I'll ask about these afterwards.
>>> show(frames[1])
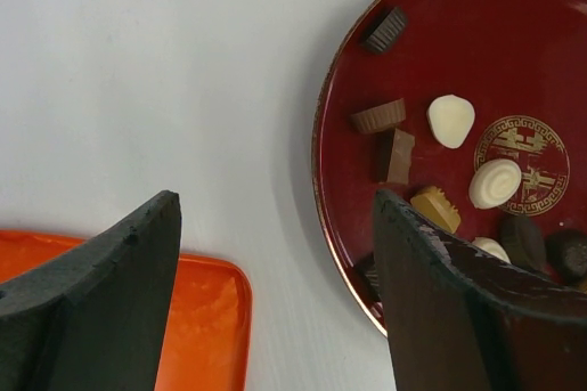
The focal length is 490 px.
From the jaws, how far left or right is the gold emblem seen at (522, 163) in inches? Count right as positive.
6.7

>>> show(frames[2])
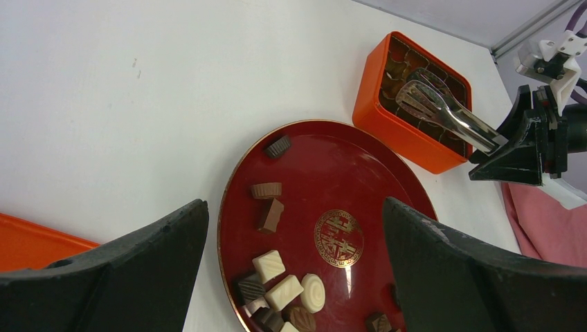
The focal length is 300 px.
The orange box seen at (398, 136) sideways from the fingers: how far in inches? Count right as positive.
5.9

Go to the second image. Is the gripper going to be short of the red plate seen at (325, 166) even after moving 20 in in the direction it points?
no

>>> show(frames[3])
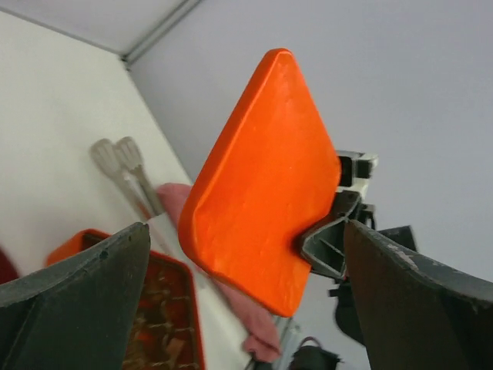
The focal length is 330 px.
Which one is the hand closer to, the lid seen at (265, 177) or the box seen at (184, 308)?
lid

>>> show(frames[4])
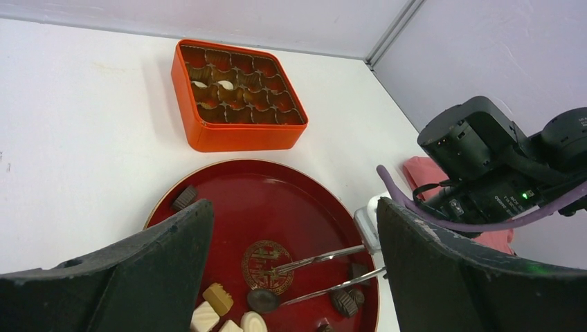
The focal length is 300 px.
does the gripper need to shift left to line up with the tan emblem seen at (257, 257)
yes

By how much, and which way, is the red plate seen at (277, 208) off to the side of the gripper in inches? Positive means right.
-1.1

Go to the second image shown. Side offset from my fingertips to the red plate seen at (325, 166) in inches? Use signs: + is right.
1.6

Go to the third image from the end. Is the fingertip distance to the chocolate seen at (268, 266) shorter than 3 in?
no

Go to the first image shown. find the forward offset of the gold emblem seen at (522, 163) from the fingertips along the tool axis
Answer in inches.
4.7

